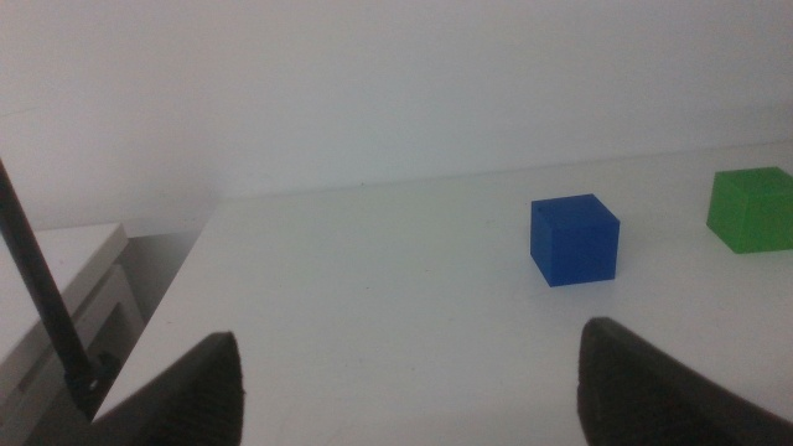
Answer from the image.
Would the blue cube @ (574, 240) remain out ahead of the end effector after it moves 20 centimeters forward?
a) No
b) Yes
b
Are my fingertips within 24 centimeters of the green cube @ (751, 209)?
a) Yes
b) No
b
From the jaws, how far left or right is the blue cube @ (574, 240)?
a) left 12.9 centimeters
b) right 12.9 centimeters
b
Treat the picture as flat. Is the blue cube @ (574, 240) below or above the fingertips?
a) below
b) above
b
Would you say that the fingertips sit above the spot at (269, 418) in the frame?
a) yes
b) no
a
